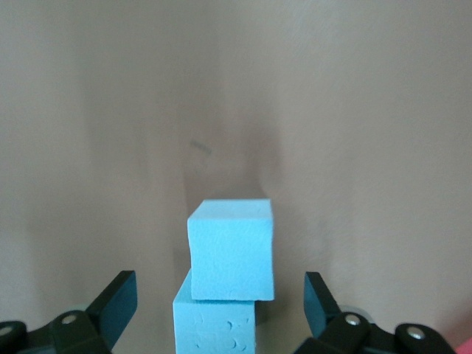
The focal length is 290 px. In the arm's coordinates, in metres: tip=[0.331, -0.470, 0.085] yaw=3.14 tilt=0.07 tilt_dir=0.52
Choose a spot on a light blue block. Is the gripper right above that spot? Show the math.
Light blue block: pixel (230, 231)
Spot straight below the gripper: (226, 263)
Error right in the image ≈ 0.003 m
Error up in the image ≈ 0.023 m
Image right, in the arm's axes = (cos(yaw), sin(yaw)) = (cos(3.14), sin(3.14)) = (-1.000, 0.002)
Image up, in the arm's axes = (-sin(yaw), cos(yaw)) = (-0.002, -1.000)
Move = error right × image right + error up × image up = 0.003 × (-1.000, 0.002) + 0.023 × (-0.002, -1.000) = (-0.003, -0.023) m
Goal = tip + move = (0.331, -0.470) + (-0.003, -0.023) = (0.328, -0.493) m
Distance to move = √((-0.003)² + (-0.023)²) = 0.023 m
Lined up (within 0.02 m)? 0.023 ≥ 0.02, so no
